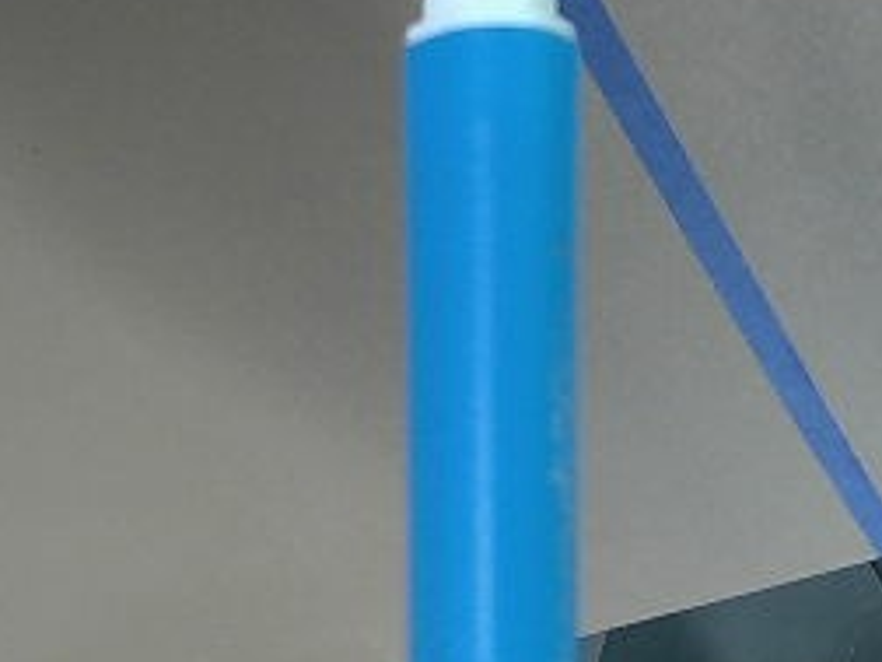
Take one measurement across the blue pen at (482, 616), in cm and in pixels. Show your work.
Actual size ~ 1.2 cm
Edge pixels: (411, 616), (575, 616)
Apparent size = 575 - 411 = 164 px
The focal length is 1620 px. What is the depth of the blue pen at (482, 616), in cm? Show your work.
Distance from the camera = focal length * actual size / apparent size = 1620 * 1.2 / 164 = 11.9 cm
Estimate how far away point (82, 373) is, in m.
0.450
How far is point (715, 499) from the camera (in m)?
0.488
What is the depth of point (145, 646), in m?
0.564
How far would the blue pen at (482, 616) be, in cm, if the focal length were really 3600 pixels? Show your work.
Distance from the camera = focal length * actual size / apparent size = 3600 * 1.2 / 164 = 26.3 cm
